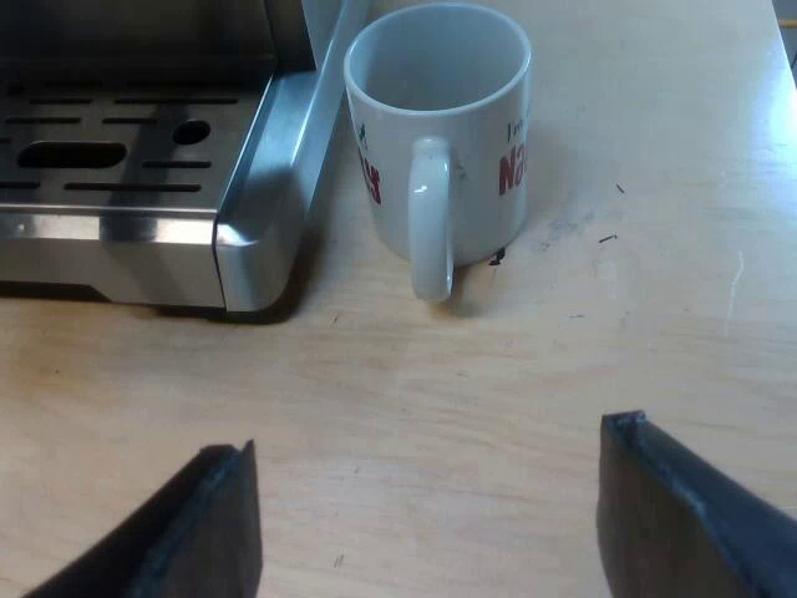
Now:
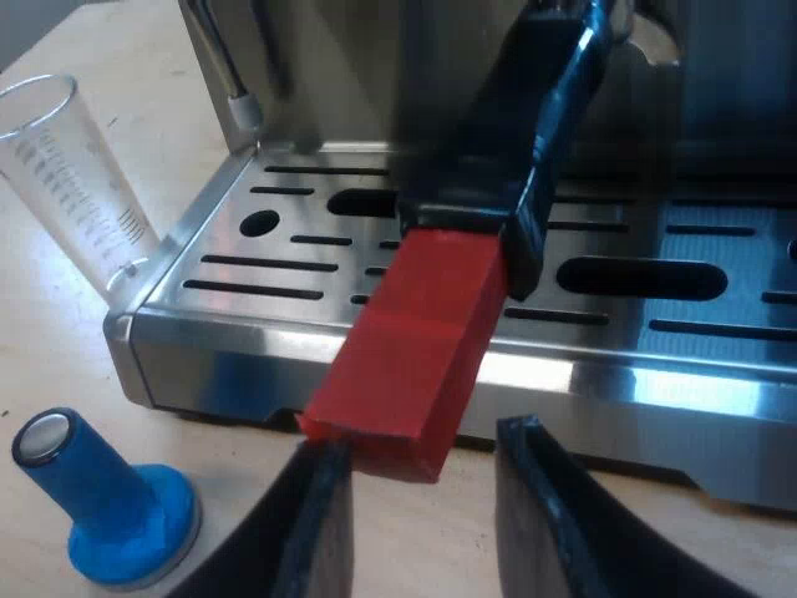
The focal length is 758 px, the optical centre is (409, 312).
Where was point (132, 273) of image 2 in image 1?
out of view
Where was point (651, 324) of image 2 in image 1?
[68, 185]
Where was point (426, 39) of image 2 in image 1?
out of view
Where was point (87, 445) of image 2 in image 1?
out of view
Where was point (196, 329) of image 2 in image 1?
out of view
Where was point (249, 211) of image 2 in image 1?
out of view
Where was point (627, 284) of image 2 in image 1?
[73, 161]
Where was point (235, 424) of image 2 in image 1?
out of view
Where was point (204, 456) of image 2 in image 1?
out of view
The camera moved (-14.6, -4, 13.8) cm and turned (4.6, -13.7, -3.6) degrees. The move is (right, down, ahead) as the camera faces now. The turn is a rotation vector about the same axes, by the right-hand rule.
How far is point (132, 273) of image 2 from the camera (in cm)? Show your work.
In image 1: out of view, so can't triangulate
Depth: about 39.5 cm
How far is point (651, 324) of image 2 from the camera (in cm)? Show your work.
In image 1: (68, 185)
Lens distortion: small
Without the rotation = (68, 185) rotated by (-4.6, 13.7, 3.6) degrees = (276, 240)
Shift in x = 276 - 651 = -375 px
Pixels from centre = 276 - 409 = -133 px
Depth = (focal length * move right - pixels from centre * move ahead) / shift = (758 * (-14.6) - (-133) * 13.8) / (-375) = (-11066.8 - (-1835.4)) / (-375) = -9231.4 / (-375) = 24.6 cm
